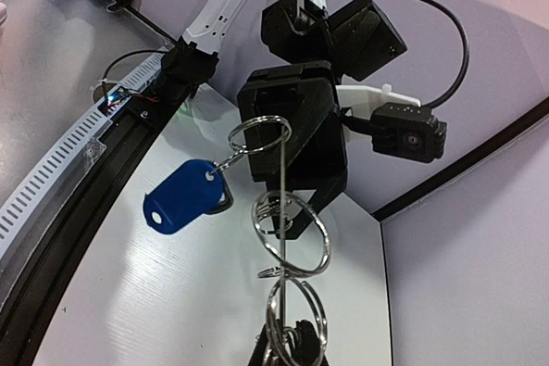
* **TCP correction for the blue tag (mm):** left: 41, up: 25
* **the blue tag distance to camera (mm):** 126
